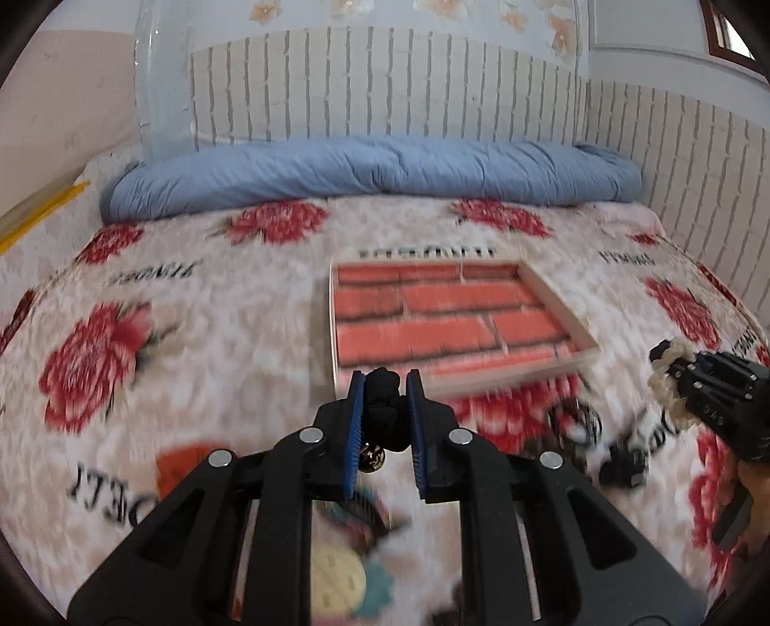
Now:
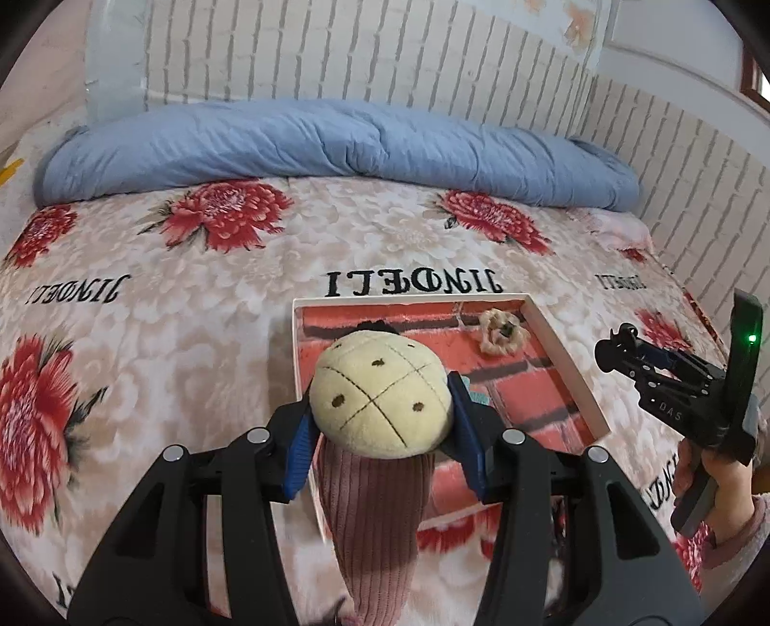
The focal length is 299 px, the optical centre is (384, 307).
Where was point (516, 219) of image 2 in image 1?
[522, 215]
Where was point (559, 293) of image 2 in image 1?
[556, 261]
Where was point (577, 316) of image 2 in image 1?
[573, 277]
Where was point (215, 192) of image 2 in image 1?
[268, 209]
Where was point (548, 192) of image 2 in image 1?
[552, 192]
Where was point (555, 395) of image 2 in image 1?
[547, 327]
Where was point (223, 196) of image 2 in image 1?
[275, 212]
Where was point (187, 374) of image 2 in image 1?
[249, 310]
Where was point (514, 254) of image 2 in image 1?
[515, 238]
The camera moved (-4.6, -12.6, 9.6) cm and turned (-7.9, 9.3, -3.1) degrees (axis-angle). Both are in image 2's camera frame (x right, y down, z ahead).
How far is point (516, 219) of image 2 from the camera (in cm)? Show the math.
In image 1: (522, 215)
Lens distortion: too large to triangulate
Depth ≈ 66.6 cm
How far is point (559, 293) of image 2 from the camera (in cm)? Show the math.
In image 1: (556, 261)
Lens distortion: too large to triangulate
Depth ≈ 45.8 cm
